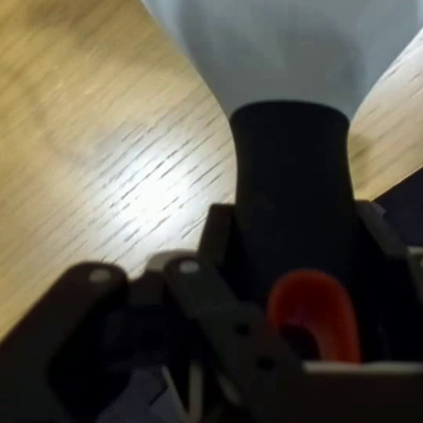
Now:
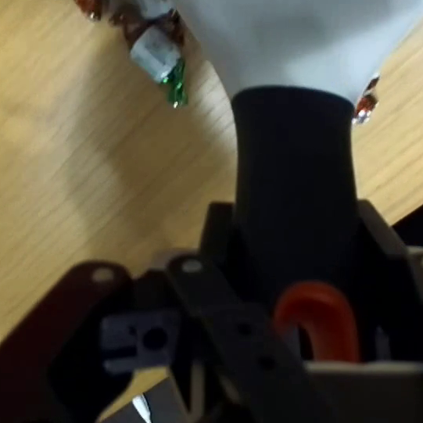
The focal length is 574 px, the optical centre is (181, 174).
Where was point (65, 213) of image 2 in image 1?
out of view
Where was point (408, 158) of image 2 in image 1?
hidden
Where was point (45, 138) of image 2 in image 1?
out of view
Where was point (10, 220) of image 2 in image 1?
out of view
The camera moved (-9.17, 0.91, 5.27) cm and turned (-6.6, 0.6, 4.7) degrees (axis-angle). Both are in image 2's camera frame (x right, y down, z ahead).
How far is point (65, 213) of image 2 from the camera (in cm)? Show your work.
Match in image 1: out of view, so can't triangulate
Estimated depth ≈ 33.8 cm
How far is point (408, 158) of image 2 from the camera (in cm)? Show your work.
Match in image 1: hidden, so can't triangulate
Estimated depth ≈ 30.0 cm
